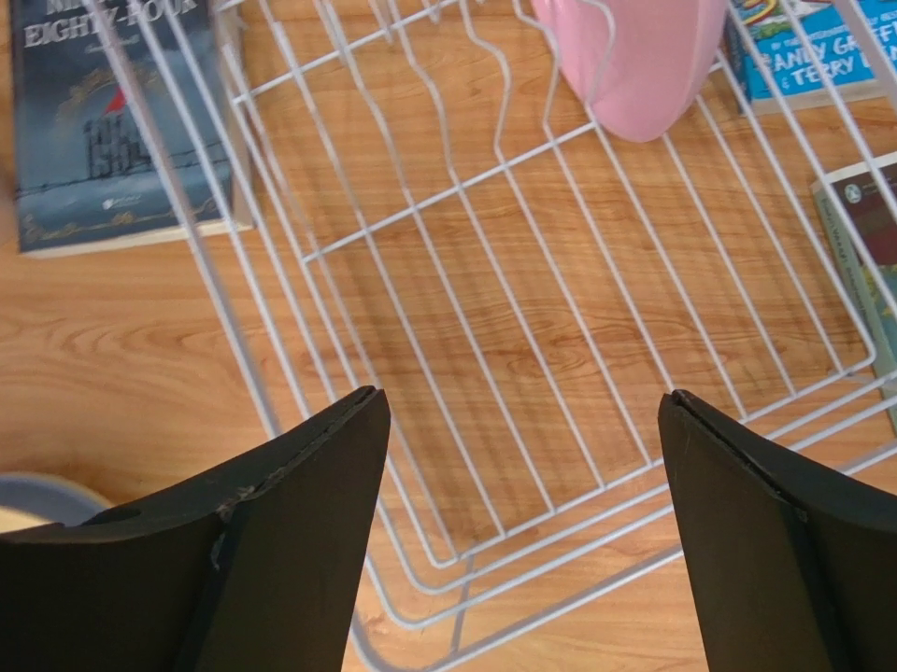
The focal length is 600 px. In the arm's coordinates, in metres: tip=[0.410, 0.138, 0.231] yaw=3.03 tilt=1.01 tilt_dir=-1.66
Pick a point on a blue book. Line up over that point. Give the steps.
Blue book: at (94, 206)
Spot straight below the gripper: (537, 409)
Error right in the picture ≈ -0.270 m
Error up in the picture ≈ 0.125 m
Picture right, in the arm's axes = (cos(yaw), sin(yaw)) = (cos(3.03), sin(3.03)) = (-0.994, 0.111)
Picture up, in the arm's axes = (-sin(yaw), cos(yaw)) = (-0.111, -0.994)
Move = error right · picture right + error up · picture up = -0.270 · (-0.994, 0.111) + 0.125 · (-0.111, -0.994) = (0.255, -0.154) m
Target = tip + move = (0.410, 0.138) + (0.255, -0.154) = (0.665, -0.016) m
Length of the move = √(0.255² + (-0.154)²) = 0.298 m
Lined up to begin with (within 0.02 m)? 0.298 ≥ 0.02, so no
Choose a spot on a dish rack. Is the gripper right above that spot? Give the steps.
Dish rack: at (493, 262)
Spot straight below the gripper: (537, 409)
Error right in the picture ≈ -0.025 m
Error up in the picture ≈ 0.090 m
Picture right, in the arm's axes = (cos(yaw), sin(yaw)) = (cos(3.03), sin(3.03)) = (-0.994, 0.111)
Picture up, in the arm's axes = (-sin(yaw), cos(yaw)) = (-0.111, -0.994)
Move = error right · picture right + error up · picture up = -0.025 · (-0.994, 0.111) + 0.090 · (-0.111, -0.994) = (0.015, -0.092) m
Target = tip + move = (0.410, 0.138) + (0.015, -0.092) = (0.425, 0.046) m
Length of the move = √(0.015² + (-0.092)²) = 0.093 m
Lined up (within 0.02 m)? 0.093 ≥ 0.02, so no
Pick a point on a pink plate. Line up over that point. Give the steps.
Pink plate: at (651, 87)
Spot straight below the gripper: (537, 409)
Error right in the picture ≈ 0.064 m
Error up in the picture ≈ 0.167 m
Picture right, in the arm's axes = (cos(yaw), sin(yaw)) = (cos(3.03), sin(3.03)) = (-0.994, 0.111)
Picture up, in the arm's axes = (-sin(yaw), cos(yaw)) = (-0.111, -0.994)
Move = error right · picture right + error up · picture up = 0.064 · (-0.994, 0.111) + 0.167 · (-0.111, -0.994) = (-0.082, -0.159) m
Target = tip + move = (0.410, 0.138) + (-0.082, -0.159) = (0.328, -0.021) m
Length of the move = √((-0.082)² + (-0.159)²) = 0.179 m
Lined up to begin with (within 0.02 m)? 0.179 ≥ 0.02, so no
